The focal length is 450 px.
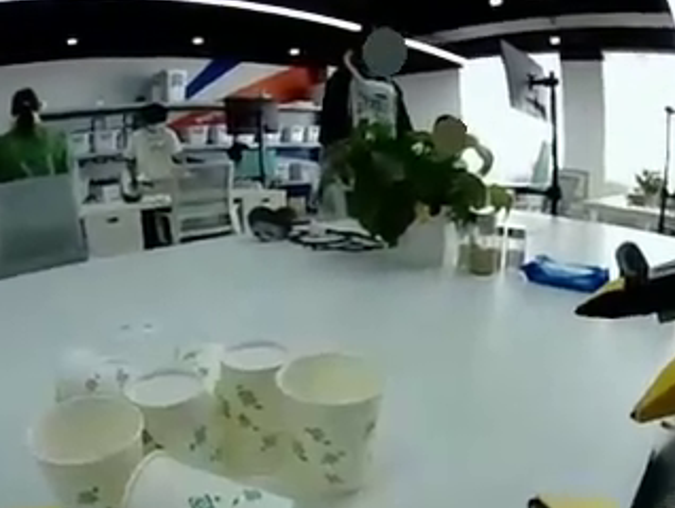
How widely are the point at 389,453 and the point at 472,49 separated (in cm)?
661.2

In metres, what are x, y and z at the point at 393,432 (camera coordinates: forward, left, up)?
(0.358, -0.050, -0.150)

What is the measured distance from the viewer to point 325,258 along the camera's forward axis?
1.034 metres

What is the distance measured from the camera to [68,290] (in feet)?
2.610

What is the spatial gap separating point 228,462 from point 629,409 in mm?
385

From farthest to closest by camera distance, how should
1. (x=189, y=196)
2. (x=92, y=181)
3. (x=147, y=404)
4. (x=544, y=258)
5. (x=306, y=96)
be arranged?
(x=306, y=96), (x=92, y=181), (x=189, y=196), (x=544, y=258), (x=147, y=404)

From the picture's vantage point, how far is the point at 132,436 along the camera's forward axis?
0.216 metres

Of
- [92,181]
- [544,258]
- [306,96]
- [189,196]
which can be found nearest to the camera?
[544,258]

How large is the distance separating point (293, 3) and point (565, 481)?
5.274 meters

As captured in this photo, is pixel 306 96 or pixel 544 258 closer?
pixel 544 258

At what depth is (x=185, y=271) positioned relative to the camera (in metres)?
0.933

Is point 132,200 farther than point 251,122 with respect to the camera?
No

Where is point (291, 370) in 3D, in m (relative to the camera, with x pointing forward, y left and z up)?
(0.295, 0.031, -0.079)

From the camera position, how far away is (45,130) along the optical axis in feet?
6.583

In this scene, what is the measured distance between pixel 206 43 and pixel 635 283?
6206 millimetres

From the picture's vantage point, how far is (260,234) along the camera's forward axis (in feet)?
4.137

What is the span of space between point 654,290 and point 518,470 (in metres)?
0.177

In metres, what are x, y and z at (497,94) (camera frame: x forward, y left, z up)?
(5.636, -2.215, 2.213)

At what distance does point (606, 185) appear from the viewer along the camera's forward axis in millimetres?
4931

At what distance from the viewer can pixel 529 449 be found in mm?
323

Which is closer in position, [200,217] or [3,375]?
[3,375]

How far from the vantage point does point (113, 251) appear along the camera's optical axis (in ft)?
8.849

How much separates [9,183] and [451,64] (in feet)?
20.402
